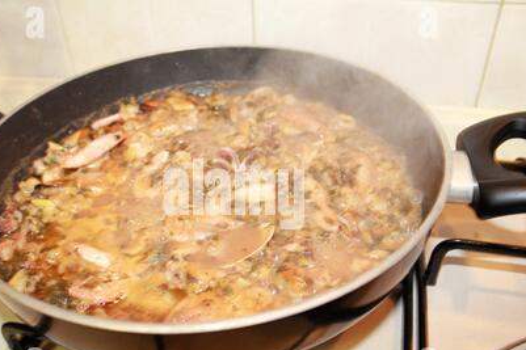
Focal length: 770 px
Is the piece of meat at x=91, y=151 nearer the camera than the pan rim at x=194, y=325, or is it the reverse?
pan rim
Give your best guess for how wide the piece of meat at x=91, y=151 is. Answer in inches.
0.5
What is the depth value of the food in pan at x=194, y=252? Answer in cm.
47.2
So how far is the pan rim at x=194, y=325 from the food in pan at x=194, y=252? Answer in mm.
116
